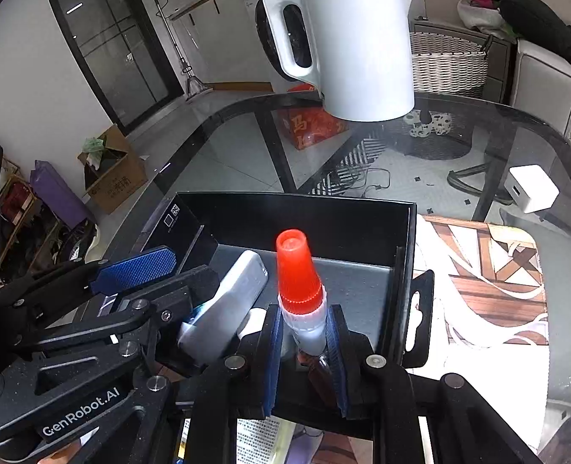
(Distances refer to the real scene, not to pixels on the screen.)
<question>Tell me the distance between point 498,363 and point 350,296.</question>
<answer>0.127 m</answer>
<question>Which object lies further away from the lens, the orange cap or point 196,223?</question>
<answer>point 196,223</answer>
<question>Can the camera see the box right now? Write 1 for yes and 0 for no.</question>
<answer>1</answer>
